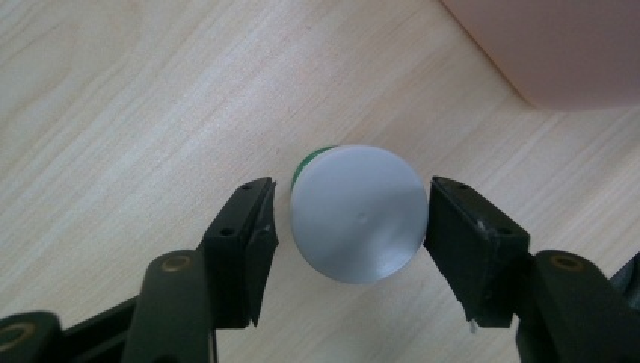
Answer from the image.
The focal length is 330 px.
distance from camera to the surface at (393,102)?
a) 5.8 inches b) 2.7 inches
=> a)
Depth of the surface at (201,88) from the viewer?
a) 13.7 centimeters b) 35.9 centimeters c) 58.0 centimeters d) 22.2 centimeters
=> a)
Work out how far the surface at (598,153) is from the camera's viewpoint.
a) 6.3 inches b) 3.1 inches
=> a)
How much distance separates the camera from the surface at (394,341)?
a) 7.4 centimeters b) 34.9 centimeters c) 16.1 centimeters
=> c)
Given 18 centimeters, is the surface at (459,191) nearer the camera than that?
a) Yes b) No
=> a)
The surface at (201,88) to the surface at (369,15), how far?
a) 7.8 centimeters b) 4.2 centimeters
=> a)
